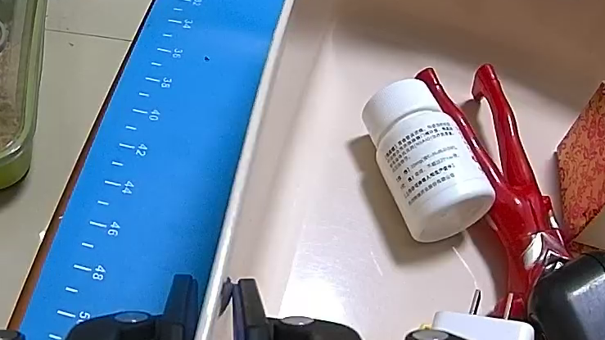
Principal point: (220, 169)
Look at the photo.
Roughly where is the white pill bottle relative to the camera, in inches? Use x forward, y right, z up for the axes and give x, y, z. (8.6, 3.1, -0.2)
